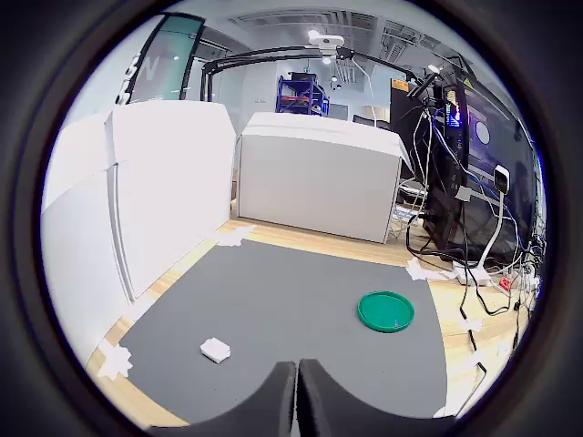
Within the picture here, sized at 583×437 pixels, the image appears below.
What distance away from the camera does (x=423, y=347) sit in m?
0.24

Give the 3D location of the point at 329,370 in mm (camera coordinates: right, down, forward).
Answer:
(37, 153, 224)

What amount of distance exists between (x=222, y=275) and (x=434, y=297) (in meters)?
0.35

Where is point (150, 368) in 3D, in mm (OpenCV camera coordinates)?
(-155, 155, 176)

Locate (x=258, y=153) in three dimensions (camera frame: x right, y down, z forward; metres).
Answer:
(-0.076, -0.153, 0.528)

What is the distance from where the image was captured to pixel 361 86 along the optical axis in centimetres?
470.6

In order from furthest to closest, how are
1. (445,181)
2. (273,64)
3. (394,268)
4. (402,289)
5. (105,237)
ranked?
(273,64) → (445,181) → (394,268) → (402,289) → (105,237)

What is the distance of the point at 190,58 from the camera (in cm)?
216.4

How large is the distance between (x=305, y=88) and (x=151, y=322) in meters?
4.58

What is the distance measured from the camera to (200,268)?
386 mm

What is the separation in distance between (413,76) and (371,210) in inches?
14.05

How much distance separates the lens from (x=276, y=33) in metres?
3.35

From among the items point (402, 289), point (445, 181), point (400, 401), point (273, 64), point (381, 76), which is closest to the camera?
point (400, 401)

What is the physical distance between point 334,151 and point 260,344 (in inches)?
14.97

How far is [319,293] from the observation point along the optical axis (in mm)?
358

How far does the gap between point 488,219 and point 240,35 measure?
13.970 ft

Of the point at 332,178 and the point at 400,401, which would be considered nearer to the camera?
the point at 400,401

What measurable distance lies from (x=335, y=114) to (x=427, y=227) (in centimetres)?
507.4

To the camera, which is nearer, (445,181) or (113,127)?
(113,127)

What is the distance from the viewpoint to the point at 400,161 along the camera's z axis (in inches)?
17.97

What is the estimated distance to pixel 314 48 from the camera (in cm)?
43.6

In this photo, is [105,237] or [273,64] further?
[273,64]

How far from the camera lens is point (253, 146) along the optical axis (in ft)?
1.72
